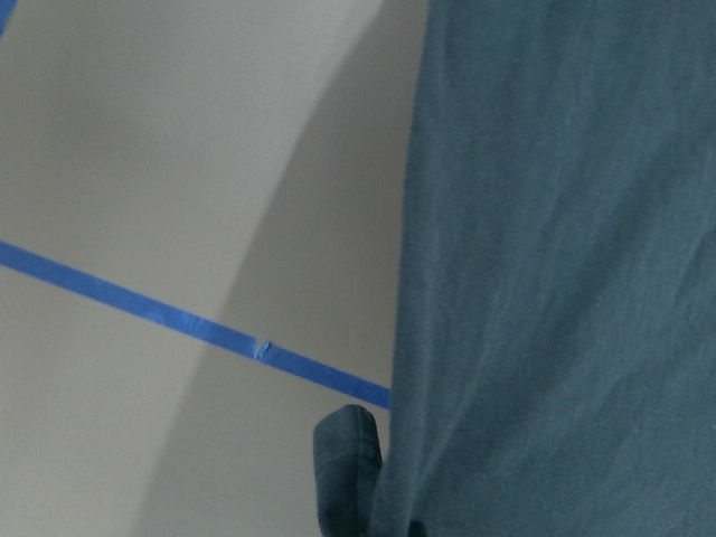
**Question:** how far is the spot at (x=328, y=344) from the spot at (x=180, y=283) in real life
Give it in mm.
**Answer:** 76 mm

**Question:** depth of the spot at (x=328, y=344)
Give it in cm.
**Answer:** 25.6 cm

